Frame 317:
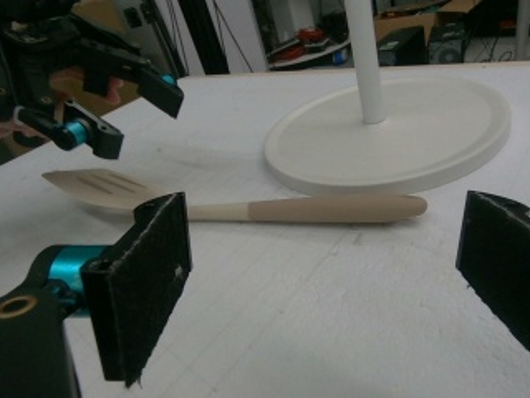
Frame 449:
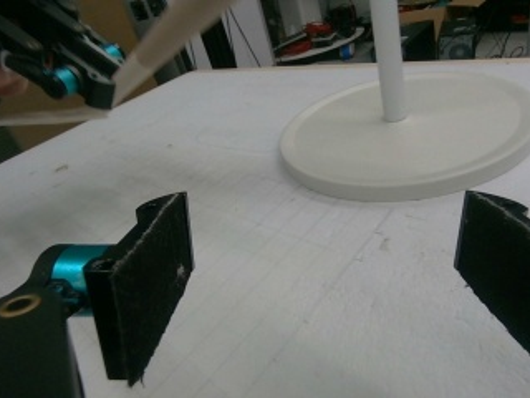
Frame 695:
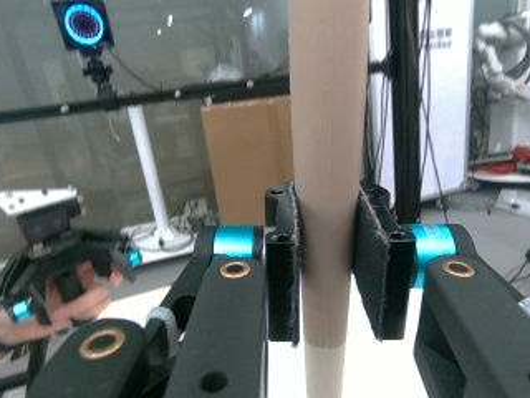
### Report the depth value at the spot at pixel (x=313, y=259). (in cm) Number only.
10.1

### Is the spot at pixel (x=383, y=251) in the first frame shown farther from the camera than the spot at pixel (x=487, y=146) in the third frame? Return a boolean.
false

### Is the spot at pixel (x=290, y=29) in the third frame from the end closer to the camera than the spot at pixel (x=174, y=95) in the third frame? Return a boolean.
false

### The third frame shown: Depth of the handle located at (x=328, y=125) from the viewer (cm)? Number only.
8.2

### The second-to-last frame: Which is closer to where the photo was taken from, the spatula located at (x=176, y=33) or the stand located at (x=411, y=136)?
spatula

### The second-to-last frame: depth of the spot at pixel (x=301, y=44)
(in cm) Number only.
293.4

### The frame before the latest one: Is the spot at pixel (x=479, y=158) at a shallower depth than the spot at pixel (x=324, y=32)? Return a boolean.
true

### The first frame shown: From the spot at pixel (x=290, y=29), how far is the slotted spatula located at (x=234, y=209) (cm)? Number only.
315.8

